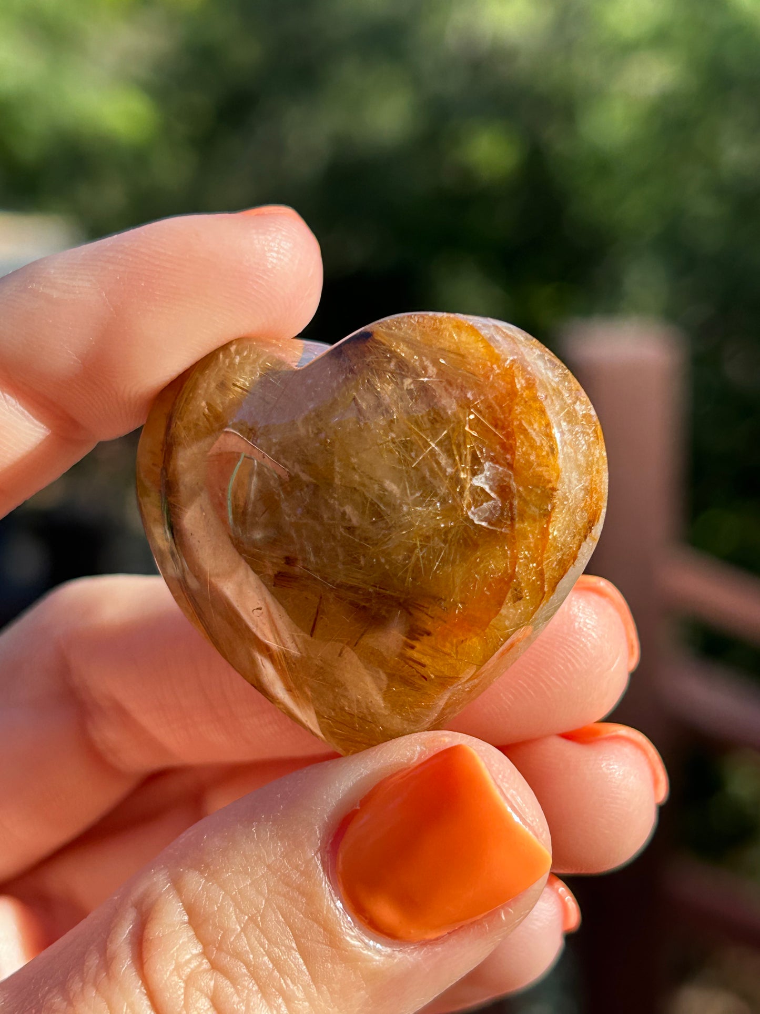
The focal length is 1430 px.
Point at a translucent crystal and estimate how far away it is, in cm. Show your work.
Pixel: (373, 512)
Edge pixels: (158, 561), (604, 463)
Span in the image = √((604 − 158)² + (561 − 463)²) = 457 px
Physical span ≈ 3.7 cm
Distance from the camera = focal length × physical span / span in the image = 1430 × 3.7 / 457 = 11.6 cm
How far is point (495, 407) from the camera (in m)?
0.113
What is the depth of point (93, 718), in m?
0.155
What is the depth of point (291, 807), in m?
0.116
